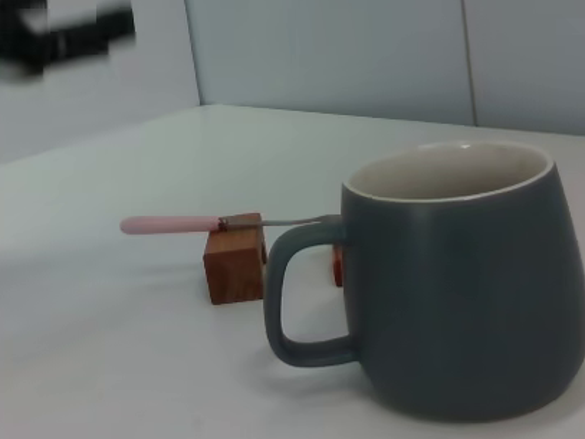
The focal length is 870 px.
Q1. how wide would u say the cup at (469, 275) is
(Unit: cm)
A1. 12

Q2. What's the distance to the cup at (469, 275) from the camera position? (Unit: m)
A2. 0.31

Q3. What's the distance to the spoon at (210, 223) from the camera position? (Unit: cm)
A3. 50

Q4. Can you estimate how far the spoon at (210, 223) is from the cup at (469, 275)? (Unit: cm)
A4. 21

